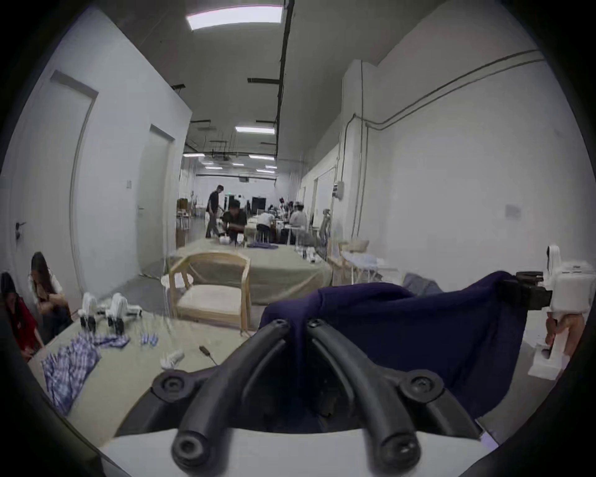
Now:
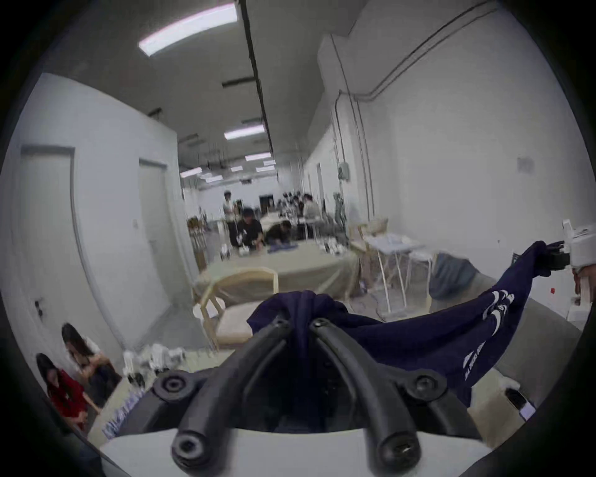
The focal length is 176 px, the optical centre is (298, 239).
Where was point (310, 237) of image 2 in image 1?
[291, 243]
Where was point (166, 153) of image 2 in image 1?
[177, 128]
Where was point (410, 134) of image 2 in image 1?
[409, 168]
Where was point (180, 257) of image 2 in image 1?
[161, 231]
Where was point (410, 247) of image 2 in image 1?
[383, 268]
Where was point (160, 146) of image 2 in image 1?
[173, 120]
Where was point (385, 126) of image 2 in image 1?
[387, 156]
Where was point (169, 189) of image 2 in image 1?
[169, 163]
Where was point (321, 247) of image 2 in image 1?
[299, 253]
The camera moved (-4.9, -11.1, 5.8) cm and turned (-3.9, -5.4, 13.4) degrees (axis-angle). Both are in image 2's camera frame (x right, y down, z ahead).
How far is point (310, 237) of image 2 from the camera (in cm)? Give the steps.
Same point in image 1: (291, 243)
Lens distortion: small
With the camera's turn undone = (291, 243) rotated by (3.9, 5.4, -13.4) degrees = (307, 231)
Shift in y = 231 - 237 = -6 px, too small to triangulate
Depth ≈ 402.2 cm
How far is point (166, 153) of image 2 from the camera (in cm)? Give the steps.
Same point in image 1: (177, 128)
Lens distortion: too large to triangulate
Depth ≈ 245.5 cm
